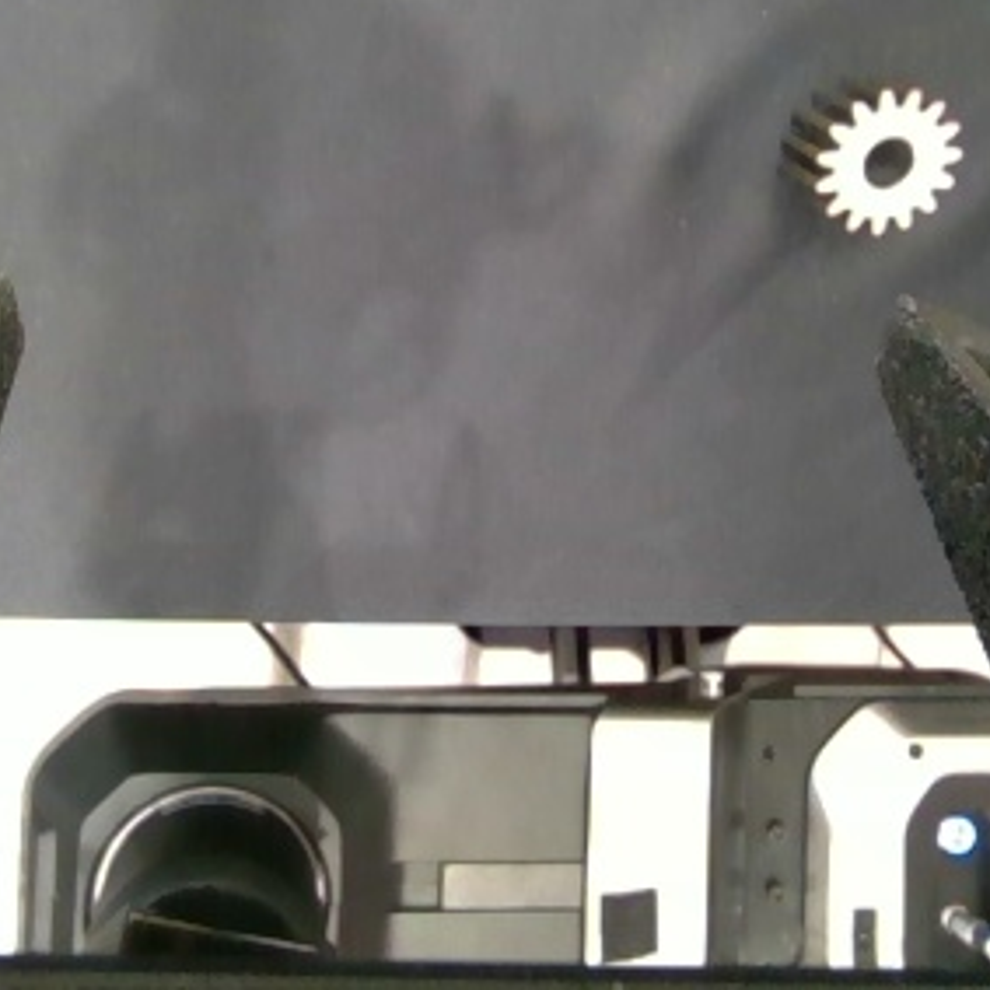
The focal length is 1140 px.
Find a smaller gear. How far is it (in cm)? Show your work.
Pixel: (872, 152)
Edges: (788, 160), (960, 160)
Size in pixels = 960 - 788 = 172 px
Real size: about 4.6 cm
Depth = focal length * real size / size in pixels = 1140 * 4.6 / 172 = 30.5 cm
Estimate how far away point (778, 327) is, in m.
0.364
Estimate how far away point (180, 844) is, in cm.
41.1
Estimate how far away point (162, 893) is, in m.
0.374
